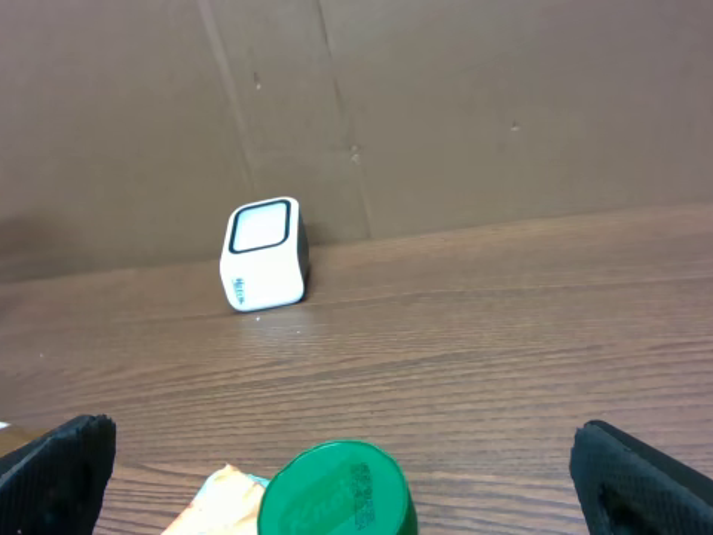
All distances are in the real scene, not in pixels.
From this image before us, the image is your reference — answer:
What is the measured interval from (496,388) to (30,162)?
75.7cm

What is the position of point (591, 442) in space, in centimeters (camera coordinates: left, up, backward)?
(-4.3, -3.2, -8.9)

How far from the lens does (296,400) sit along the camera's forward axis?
389mm

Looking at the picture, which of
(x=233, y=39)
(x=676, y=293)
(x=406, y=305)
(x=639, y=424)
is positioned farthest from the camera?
(x=233, y=39)

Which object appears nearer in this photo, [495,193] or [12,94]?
[495,193]

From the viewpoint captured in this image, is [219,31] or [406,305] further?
[219,31]

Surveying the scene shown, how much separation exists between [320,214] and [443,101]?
0.218m

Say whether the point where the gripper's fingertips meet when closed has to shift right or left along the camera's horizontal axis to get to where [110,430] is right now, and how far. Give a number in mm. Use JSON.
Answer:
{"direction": "left", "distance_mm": 47}

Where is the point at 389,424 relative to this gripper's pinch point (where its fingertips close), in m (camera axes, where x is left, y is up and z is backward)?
(-0.026, -0.077, -0.249)

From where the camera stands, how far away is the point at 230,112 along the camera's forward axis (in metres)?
0.616

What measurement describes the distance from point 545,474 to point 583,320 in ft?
0.529

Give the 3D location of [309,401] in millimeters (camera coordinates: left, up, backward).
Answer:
(37, -107, -384)

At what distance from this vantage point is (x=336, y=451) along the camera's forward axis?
22.3cm

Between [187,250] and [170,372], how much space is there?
312 millimetres

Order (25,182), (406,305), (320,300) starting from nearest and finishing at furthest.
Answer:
(406,305) → (320,300) → (25,182)

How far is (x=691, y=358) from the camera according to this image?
1.107ft

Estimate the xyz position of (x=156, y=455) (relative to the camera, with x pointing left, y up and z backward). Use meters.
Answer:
(0.155, -0.145, -0.367)

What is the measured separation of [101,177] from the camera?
71.1 centimetres

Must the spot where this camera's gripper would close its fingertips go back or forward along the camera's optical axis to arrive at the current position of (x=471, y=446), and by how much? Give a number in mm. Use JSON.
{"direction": "forward", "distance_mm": 217}

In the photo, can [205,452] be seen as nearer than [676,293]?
Yes

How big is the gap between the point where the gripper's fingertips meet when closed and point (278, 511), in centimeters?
13.1

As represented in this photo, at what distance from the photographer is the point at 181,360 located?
483 mm

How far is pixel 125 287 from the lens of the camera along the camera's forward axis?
696mm

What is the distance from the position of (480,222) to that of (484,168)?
0.228 feet

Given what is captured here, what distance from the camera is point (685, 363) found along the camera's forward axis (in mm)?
335

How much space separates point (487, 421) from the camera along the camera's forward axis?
32.8 cm

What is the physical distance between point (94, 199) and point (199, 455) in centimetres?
53.6
